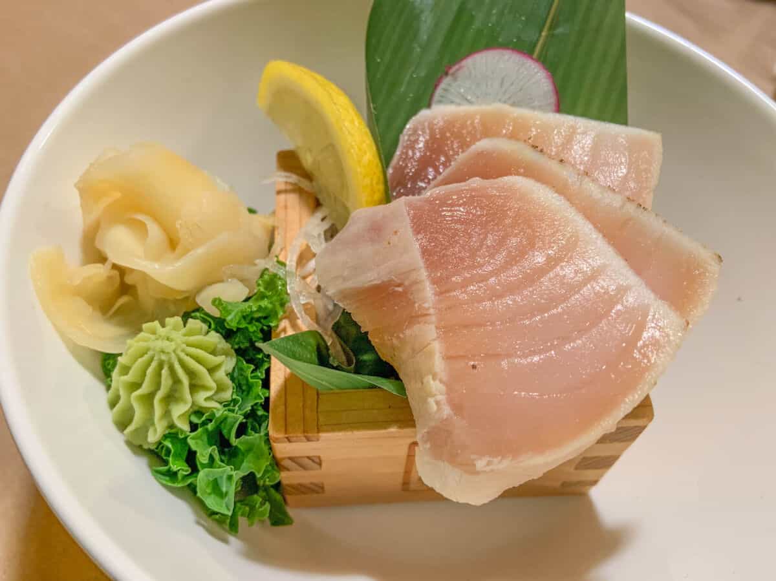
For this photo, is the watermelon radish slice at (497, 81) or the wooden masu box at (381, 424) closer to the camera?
wooden masu box
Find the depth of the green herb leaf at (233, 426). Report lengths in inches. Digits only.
8.1
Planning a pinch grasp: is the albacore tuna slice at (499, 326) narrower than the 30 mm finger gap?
No.
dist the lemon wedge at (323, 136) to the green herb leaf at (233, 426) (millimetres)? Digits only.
77
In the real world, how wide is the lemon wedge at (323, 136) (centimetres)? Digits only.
1.9
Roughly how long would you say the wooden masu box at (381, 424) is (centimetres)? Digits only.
7.8
